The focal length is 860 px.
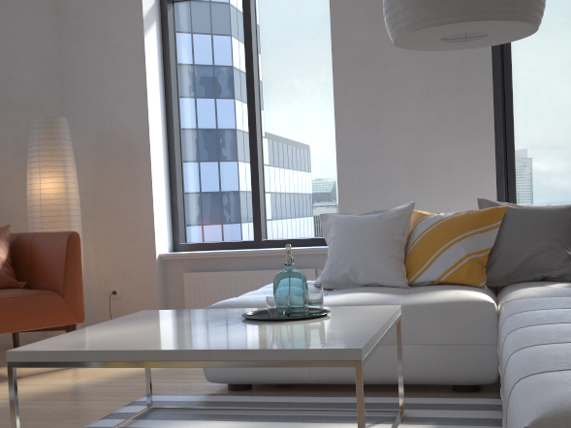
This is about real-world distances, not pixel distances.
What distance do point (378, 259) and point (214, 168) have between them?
2.28 m

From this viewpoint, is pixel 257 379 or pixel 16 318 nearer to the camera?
pixel 257 379

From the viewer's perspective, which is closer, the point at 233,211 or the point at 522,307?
the point at 522,307

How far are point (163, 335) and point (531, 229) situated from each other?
2.25 m

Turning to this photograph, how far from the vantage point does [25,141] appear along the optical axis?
5.98 metres

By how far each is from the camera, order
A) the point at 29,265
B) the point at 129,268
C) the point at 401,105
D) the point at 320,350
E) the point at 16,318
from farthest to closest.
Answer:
the point at 129,268 > the point at 401,105 > the point at 29,265 > the point at 16,318 > the point at 320,350

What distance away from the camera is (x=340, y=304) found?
3.87 m

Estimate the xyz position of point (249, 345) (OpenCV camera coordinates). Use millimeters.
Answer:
(-104, 381, 2477)

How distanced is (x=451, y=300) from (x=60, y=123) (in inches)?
120

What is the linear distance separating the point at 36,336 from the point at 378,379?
3056 mm

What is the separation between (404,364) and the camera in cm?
376

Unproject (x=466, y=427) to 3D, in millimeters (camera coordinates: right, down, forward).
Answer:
(660, 780, 3130)

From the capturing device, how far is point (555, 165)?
5824mm

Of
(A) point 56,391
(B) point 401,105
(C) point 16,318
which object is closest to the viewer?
(A) point 56,391

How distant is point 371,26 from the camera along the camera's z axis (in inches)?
222

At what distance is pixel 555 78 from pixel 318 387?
2961 millimetres

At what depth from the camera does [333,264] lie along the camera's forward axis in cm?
449

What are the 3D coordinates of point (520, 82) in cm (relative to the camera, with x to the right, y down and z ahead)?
(156, -87, 587)

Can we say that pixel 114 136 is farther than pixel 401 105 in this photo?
Yes

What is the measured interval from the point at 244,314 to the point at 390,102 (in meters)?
2.76

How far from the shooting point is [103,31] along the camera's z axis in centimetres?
605

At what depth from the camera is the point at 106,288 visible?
606 centimetres

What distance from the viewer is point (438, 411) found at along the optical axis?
3411 mm
